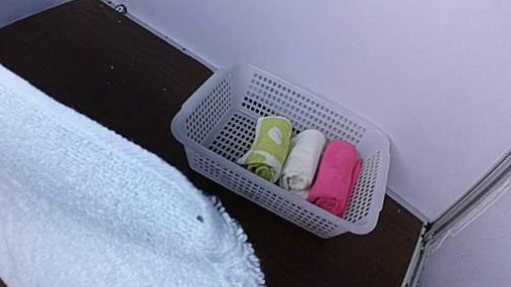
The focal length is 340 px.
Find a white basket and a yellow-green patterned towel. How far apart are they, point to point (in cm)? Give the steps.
White basket: pixel (215, 121), depth ≈ 63.4 cm
Yellow-green patterned towel: pixel (264, 160), depth ≈ 56.0 cm
Offset across the image ≈ 11.2 cm
Depth offset = 63.4 - 56.0 = 7.4 cm
Distance = √(offset across the image² + depth offset²) = √(11.2² + 7.4²) = 13.4 cm
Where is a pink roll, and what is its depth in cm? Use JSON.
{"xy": [341, 166], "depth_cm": 58.4}
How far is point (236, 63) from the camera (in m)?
0.651
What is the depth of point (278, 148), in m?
0.586
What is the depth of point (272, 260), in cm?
51.1
